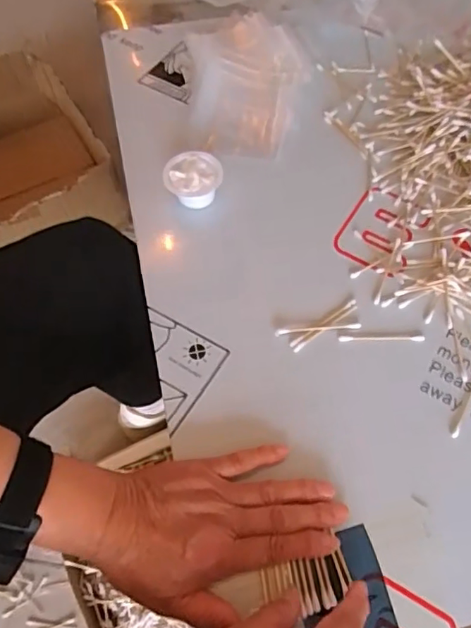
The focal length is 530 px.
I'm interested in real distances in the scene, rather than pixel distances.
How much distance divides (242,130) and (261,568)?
40.9 centimetres

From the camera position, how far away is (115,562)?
13.25 inches

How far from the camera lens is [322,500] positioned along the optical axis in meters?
0.366

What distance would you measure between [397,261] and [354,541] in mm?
241

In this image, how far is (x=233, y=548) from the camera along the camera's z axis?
1.120 feet

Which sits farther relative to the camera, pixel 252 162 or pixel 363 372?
pixel 252 162

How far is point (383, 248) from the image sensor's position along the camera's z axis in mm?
481

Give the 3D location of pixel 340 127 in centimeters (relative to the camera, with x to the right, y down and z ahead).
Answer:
(11.0, -19.4, 55.0)

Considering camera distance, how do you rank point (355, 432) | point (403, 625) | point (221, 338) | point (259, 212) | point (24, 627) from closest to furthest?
1. point (403, 625)
2. point (355, 432)
3. point (221, 338)
4. point (259, 212)
5. point (24, 627)

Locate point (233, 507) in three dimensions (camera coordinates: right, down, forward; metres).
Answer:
(-0.001, 0.132, 0.360)

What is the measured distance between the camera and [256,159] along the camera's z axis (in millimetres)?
531

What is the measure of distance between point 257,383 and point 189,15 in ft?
1.597

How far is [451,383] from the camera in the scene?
417 mm

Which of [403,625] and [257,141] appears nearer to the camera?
[403,625]

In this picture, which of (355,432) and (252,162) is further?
(252,162)

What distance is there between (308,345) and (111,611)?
0.505 metres

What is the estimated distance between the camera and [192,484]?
0.366 meters

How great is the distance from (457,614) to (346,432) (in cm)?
14.0

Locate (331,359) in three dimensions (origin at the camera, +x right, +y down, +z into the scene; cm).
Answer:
(7.9, 3.7, 42.9)

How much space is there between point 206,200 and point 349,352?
0.631 ft

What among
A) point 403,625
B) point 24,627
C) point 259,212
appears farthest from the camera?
point 24,627

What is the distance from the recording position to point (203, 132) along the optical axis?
55.5cm

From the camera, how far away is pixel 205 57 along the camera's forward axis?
584 millimetres
